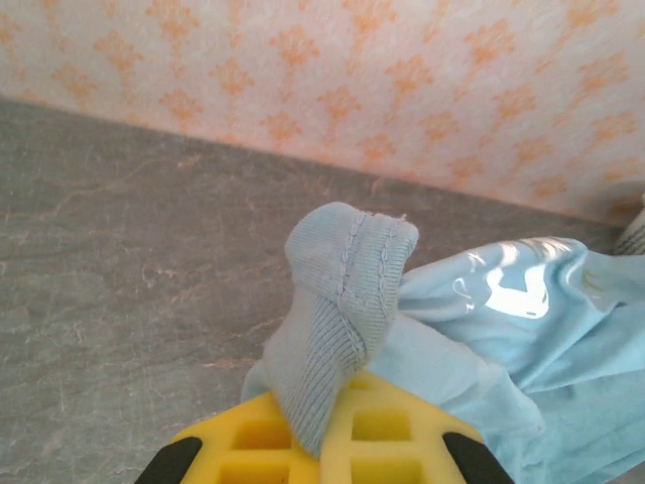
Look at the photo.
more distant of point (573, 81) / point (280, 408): point (573, 81)
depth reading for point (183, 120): 57.1 centimeters
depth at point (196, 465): 5.9 centimeters
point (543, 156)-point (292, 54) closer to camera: point (292, 54)
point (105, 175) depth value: 51.0 centimeters
